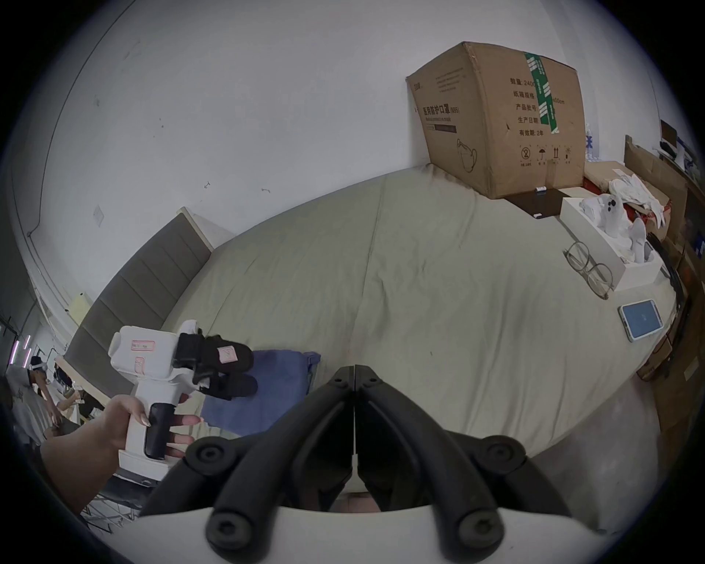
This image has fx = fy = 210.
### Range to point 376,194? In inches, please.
32.1 in from the camera.

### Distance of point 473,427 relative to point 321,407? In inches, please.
Around 9.4 in, point to point.

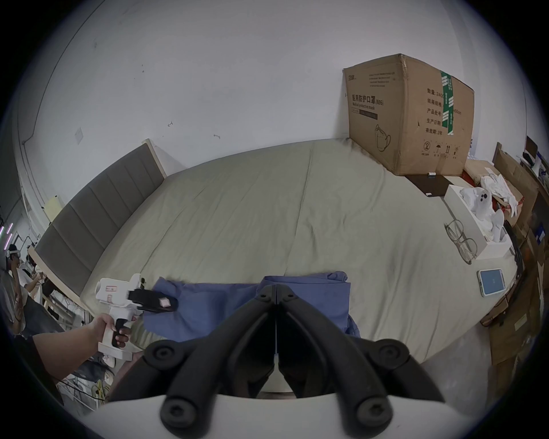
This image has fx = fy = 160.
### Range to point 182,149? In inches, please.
42.0 in from the camera.

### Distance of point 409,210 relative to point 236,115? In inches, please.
Around 42.7 in, point to point.

